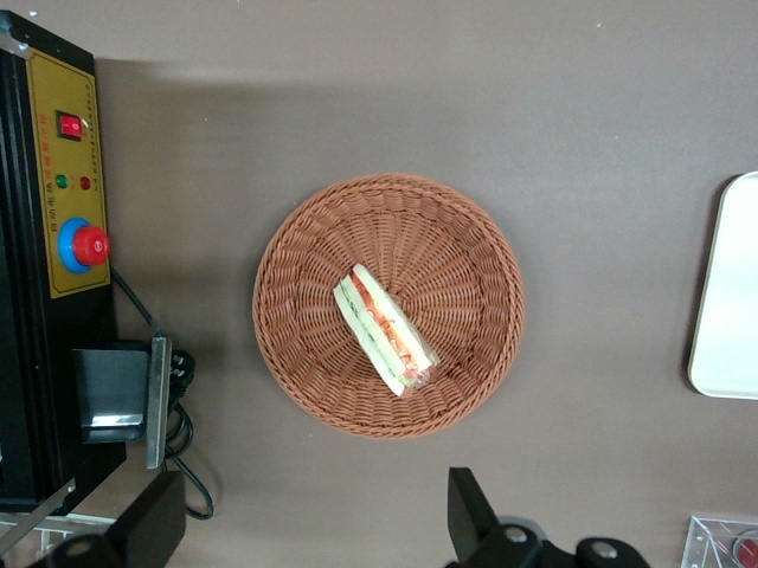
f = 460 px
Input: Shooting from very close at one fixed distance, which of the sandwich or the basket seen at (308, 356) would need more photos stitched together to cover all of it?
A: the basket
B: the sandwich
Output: A
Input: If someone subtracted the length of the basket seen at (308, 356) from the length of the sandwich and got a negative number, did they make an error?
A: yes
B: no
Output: B
